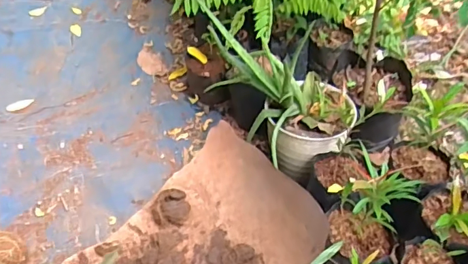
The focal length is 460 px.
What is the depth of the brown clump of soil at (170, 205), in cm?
93.7
